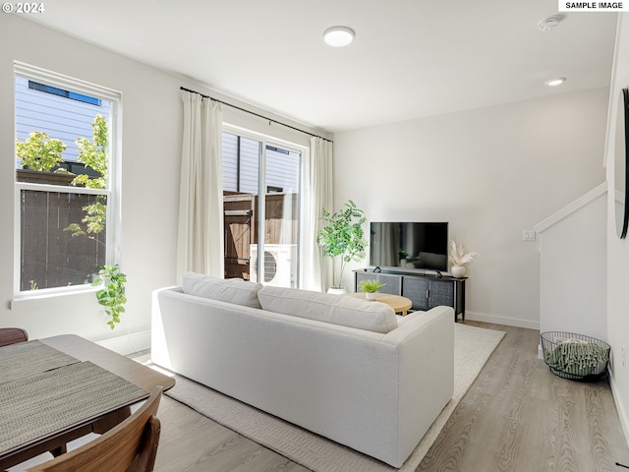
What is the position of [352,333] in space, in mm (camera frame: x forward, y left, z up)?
(1849, -193, -498)

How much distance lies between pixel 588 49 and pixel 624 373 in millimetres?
2651

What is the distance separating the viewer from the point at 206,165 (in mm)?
4008

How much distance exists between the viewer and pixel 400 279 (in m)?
4.89

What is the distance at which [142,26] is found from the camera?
9.33ft

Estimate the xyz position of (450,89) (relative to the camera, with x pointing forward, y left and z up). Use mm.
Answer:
(4109, -1542, 1653)

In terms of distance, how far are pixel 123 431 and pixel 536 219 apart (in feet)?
15.7

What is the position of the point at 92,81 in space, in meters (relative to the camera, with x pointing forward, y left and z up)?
(3.16, 1.93, 1.35)

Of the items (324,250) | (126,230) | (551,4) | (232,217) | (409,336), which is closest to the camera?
(409,336)

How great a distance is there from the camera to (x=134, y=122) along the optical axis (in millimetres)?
3426

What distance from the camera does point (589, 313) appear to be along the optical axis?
3.09 meters

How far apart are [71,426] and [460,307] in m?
4.53

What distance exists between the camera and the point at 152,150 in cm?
358

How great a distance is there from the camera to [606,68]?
349 centimetres

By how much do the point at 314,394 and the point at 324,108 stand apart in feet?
12.7

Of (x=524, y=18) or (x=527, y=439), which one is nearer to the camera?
(x=527, y=439)

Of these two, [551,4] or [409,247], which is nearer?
[551,4]

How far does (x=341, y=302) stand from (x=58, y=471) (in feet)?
5.02

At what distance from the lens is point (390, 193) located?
551cm

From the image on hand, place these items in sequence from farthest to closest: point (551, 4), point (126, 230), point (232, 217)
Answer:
point (232, 217), point (126, 230), point (551, 4)

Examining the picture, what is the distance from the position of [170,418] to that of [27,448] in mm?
1499

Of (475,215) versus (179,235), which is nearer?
(179,235)

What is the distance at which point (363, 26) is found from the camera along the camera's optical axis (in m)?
2.80
